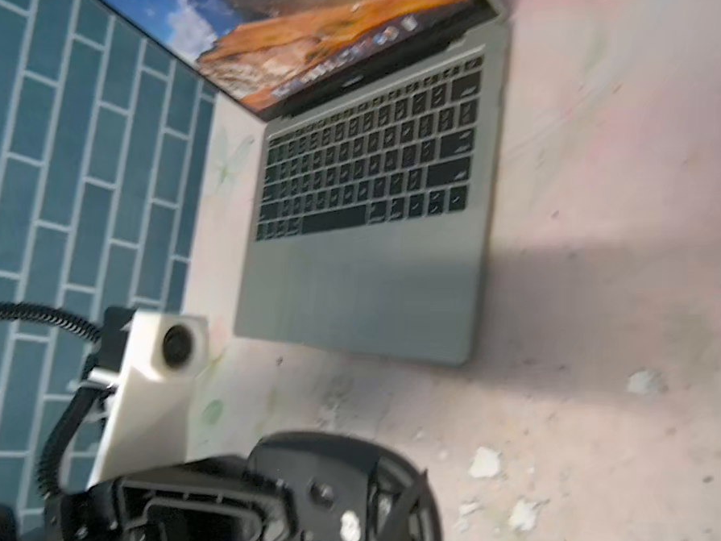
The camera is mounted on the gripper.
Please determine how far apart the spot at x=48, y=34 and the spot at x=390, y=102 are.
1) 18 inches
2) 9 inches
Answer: 1)
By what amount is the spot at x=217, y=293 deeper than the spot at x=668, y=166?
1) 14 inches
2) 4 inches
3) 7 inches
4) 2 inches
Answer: 1)
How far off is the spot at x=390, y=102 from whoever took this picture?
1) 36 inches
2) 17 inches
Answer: 2)
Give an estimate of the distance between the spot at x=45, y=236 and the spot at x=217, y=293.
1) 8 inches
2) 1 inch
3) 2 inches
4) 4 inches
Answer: 1)
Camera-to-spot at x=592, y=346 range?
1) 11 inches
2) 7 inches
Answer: 1)
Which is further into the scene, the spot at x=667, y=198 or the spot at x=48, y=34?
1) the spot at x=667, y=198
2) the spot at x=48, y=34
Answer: 2)
